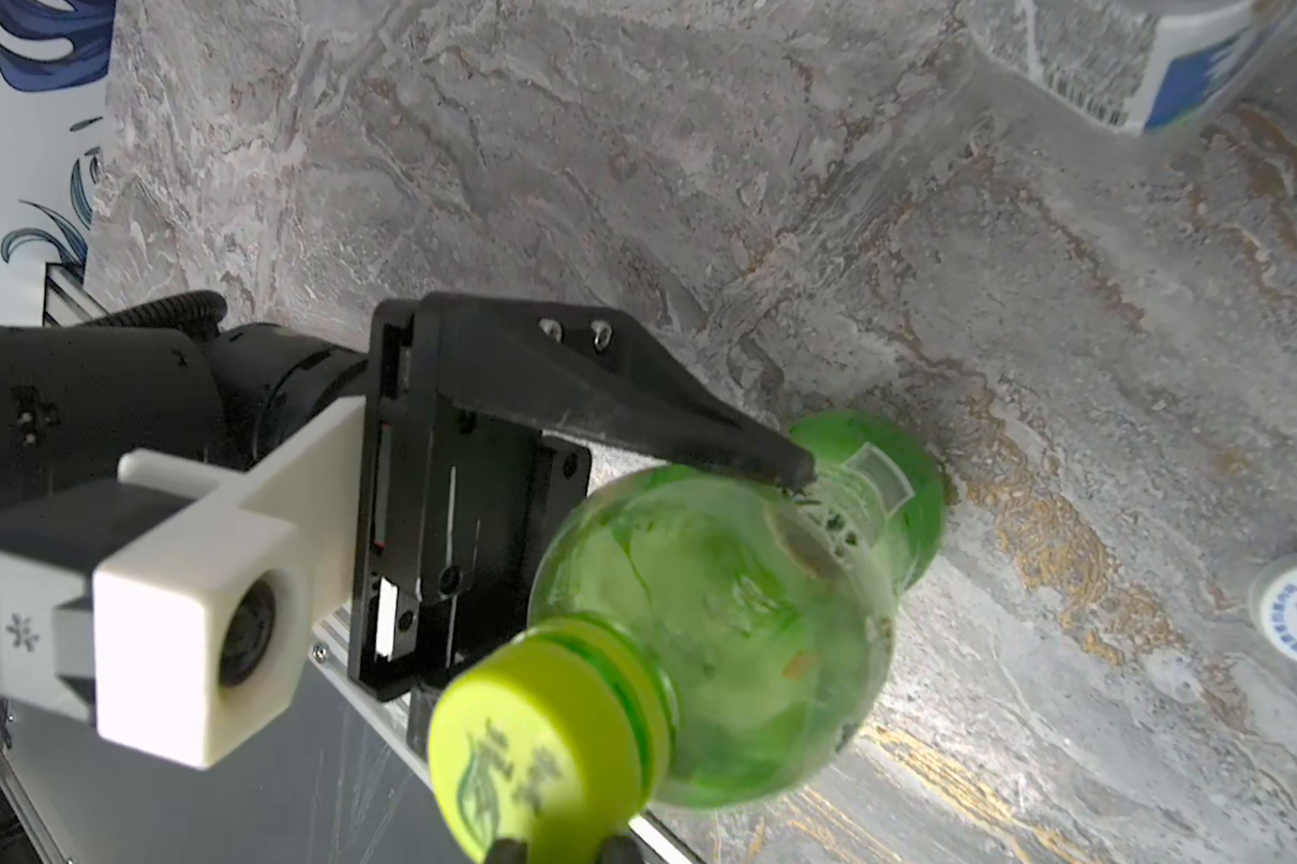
Query: How wide does the hand have to open to take the yellow cap seen at 552,723? Measure in mm.
Result: 36 mm.
Query: How much distance separates the camera from the yellow cap seen at 552,723? Measure in mm.
Result: 96 mm.
Query: How far away from the viewer does the green bottle seen at 688,683 sit? Measure in mm.
Result: 118 mm.
